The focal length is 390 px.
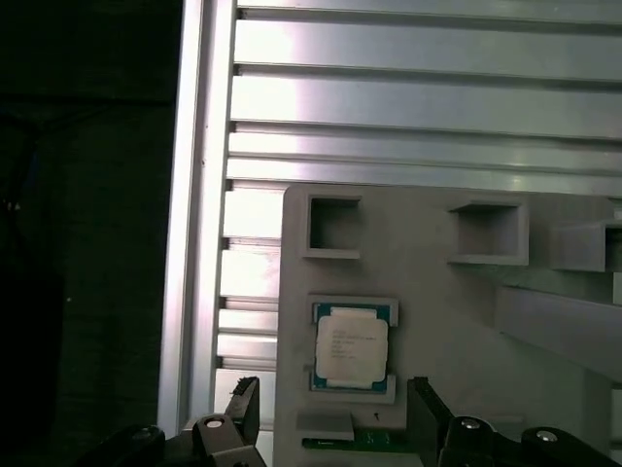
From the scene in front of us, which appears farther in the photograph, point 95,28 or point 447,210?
point 95,28

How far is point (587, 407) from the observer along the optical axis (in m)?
0.248

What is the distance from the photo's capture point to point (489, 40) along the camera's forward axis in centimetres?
26.0

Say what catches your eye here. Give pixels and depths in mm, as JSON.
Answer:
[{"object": "cpu", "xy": [352, 344], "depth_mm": 235}]

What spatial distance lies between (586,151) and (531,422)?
184mm

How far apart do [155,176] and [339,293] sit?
100.0cm

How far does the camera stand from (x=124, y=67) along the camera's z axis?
1117 millimetres

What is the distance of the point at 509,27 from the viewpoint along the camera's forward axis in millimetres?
260

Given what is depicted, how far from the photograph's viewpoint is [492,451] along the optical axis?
10.0 cm

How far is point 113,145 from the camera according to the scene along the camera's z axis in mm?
1115

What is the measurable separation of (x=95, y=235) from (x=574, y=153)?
3.838 feet

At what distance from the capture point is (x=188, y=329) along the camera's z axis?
260 mm

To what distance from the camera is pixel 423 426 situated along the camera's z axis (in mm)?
125

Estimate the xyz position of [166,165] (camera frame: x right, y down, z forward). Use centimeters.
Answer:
(-41.3, -21.0, 110.8)

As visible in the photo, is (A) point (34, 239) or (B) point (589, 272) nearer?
(B) point (589, 272)

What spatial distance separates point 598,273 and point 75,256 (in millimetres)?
1222

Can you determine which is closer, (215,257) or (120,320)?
(215,257)

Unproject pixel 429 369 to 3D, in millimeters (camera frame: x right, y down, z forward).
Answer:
(77, 85, 249)
